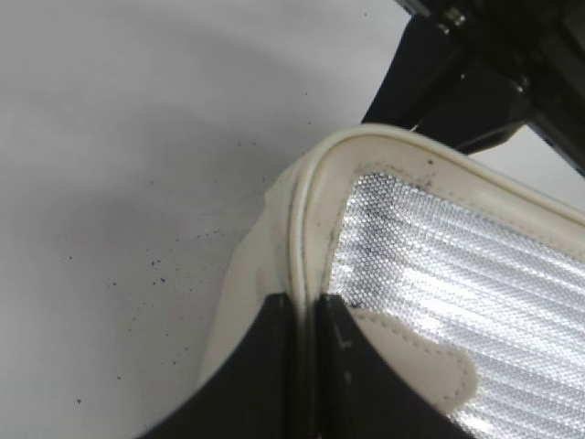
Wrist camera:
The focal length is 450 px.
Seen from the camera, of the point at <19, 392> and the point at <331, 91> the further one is the point at <331, 91>.
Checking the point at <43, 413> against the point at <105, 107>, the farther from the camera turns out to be the point at <105, 107>.
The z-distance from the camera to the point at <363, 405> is 3 inches.
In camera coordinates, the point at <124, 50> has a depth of 11 inches.
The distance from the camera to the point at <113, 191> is 10 inches.
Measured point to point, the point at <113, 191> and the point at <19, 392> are 4 inches apart.
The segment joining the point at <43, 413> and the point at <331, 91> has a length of 10 inches.
